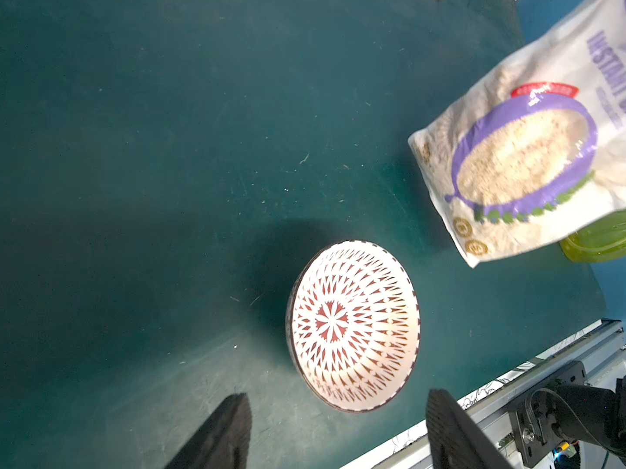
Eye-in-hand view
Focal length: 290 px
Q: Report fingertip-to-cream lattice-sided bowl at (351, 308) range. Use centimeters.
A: It measures 16.0 cm.
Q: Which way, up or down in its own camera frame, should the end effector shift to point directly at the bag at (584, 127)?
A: In the picture, up.
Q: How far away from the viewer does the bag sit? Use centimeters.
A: Depth: 22.1 cm.
